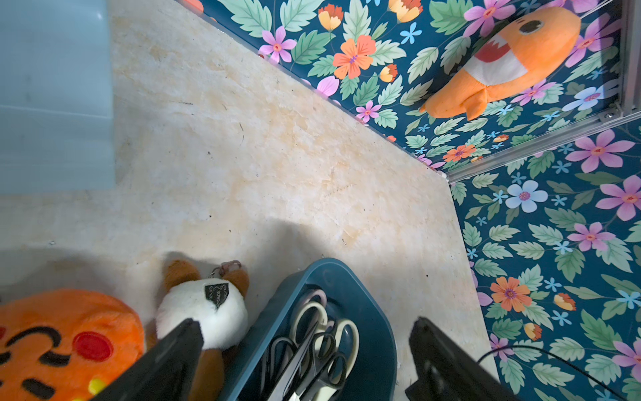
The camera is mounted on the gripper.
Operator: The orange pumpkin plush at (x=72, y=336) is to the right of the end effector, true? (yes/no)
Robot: no
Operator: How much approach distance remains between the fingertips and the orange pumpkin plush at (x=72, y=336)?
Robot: about 0.015 meters
